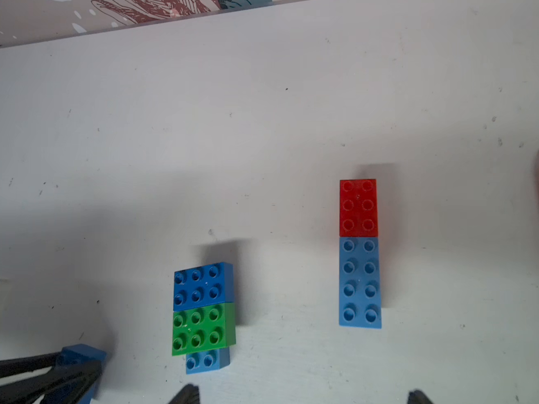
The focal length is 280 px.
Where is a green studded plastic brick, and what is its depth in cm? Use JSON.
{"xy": [203, 328], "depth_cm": 22.7}
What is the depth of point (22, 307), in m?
0.312
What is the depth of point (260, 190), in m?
0.302
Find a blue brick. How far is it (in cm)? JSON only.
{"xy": [359, 249], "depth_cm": 22.1}
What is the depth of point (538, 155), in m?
0.256
